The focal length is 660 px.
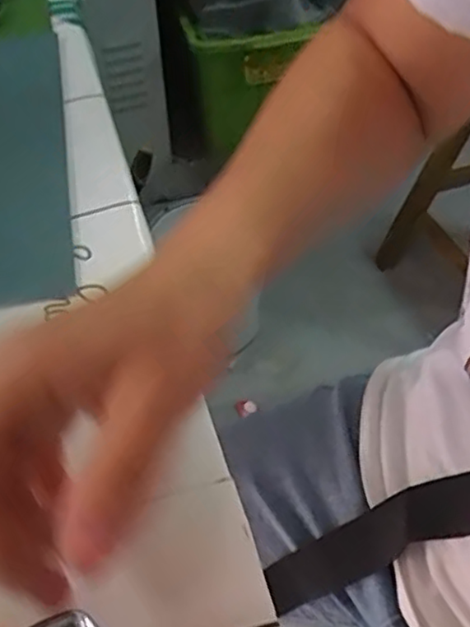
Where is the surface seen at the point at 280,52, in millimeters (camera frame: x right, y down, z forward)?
(83, -493, 1282)

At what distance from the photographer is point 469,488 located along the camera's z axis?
0.33 meters

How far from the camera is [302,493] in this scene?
0.44 m

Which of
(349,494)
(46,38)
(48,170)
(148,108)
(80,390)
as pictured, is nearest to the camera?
(80,390)

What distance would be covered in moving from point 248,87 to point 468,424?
1.06m

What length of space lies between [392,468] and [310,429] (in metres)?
0.08

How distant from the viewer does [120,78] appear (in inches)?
47.03

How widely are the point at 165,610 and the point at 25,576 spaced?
53 mm

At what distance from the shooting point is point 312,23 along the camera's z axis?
1.28 m

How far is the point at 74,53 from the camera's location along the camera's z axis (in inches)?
18.92

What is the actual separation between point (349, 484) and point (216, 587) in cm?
21.3

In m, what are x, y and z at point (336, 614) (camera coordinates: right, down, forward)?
(0.066, 0.198, 0.429)

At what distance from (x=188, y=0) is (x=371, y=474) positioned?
115.0 cm

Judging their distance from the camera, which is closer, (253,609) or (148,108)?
(253,609)

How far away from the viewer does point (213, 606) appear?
0.22m

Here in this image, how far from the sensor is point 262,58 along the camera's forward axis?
126.7 cm

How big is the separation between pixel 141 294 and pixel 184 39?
125.3cm

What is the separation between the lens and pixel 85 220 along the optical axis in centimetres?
35.8

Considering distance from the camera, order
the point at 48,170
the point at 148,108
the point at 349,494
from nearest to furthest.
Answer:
the point at 349,494 → the point at 48,170 → the point at 148,108

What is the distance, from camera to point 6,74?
0.57 metres

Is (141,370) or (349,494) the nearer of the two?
(141,370)

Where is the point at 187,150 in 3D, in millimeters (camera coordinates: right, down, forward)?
(-108, -359, 1476)
